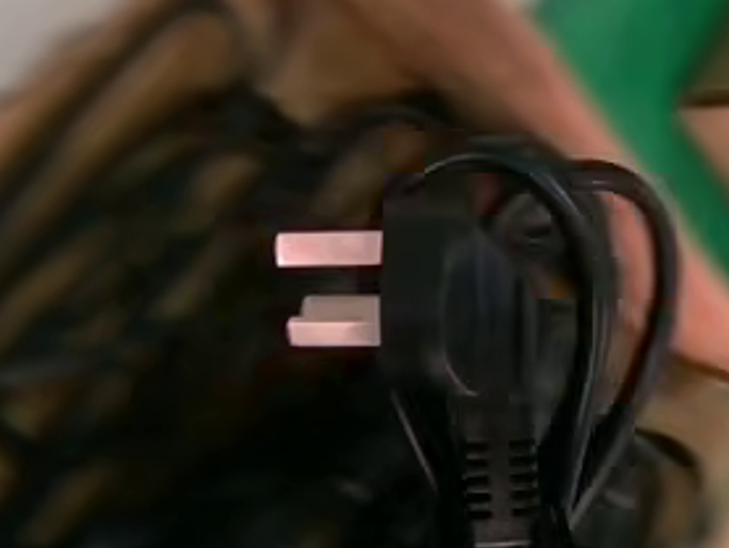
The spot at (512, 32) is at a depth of 24 cm.
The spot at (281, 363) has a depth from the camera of 25 cm.
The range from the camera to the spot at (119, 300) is 23 cm.
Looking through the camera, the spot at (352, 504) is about 25 cm away.
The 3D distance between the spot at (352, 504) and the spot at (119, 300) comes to 7 cm.
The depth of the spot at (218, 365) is 24 cm.
